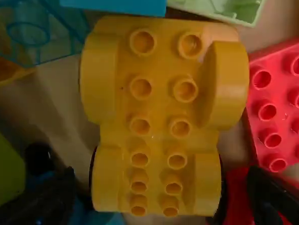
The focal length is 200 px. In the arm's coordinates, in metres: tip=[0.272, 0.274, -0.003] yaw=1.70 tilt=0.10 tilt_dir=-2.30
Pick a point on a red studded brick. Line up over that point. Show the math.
Red studded brick: at (285, 106)
Spot straight below the gripper: (162, 176)
Error right in the image ~ 0.058 m
Error up in the image ~ 0.032 m
Image right, in the arm's axes = (cos(yaw), sin(yaw)) = (cos(1.70), sin(1.70)) = (-0.129, 0.992)
Image up, in the arm's axes = (-sin(yaw), cos(yaw)) = (-0.992, -0.129)
Move = error right * image right + error up * image up = 0.058 * (-0.129, 0.992) + 0.032 * (-0.992, -0.129) = (-0.039, 0.053) m
Target = tip + move = (0.272, 0.274) + (-0.039, 0.053) = (0.233, 0.327) m
Distance to move = sqrt((-0.039)**2 + 0.053**2) = 0.066 m
Lined up before moving (within 0.02 m)? 0.066 >= 0.02, so no
